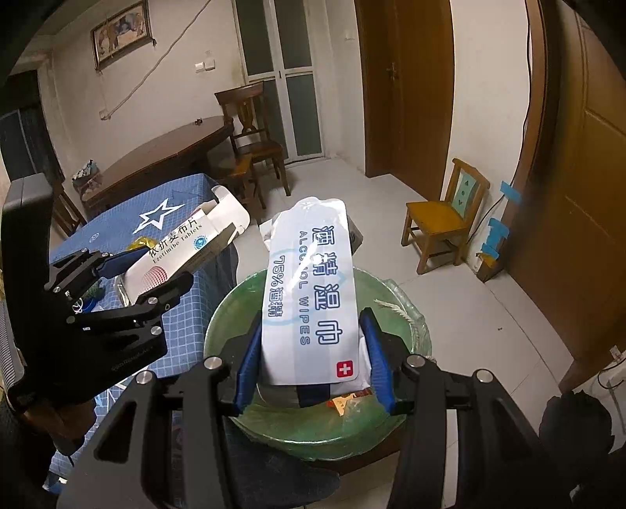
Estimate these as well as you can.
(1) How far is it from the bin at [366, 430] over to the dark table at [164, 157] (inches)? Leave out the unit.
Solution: 47.6
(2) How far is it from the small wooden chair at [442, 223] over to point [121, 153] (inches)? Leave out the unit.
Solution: 101.7
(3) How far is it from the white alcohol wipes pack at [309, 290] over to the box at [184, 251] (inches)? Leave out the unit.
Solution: 4.8
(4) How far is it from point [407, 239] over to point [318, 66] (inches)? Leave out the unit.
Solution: 70.0
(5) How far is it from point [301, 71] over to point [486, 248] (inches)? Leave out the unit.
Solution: 81.8
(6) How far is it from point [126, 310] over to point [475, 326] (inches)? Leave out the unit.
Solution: 46.4
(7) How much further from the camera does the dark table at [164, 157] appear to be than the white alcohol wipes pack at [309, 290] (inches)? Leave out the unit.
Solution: 30.9
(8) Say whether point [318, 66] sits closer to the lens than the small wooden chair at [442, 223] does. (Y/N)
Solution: N
